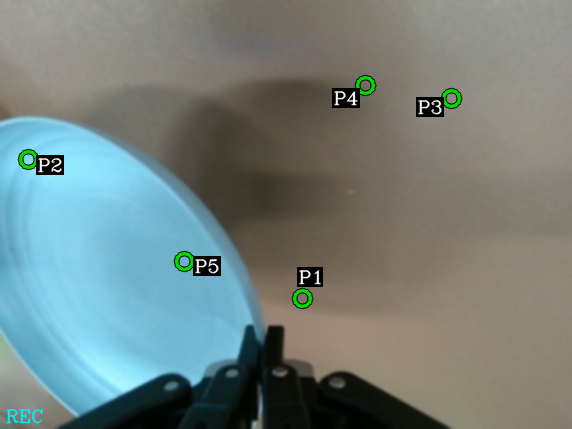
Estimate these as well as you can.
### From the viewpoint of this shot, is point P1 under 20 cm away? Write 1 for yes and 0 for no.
0

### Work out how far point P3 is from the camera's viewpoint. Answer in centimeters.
Approx. 20.2 cm.

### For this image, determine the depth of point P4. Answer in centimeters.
Approx. 20.9 cm.

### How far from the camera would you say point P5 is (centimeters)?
Approx. 17.4 cm.

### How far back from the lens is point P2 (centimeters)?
Approx. 17.2 cm.

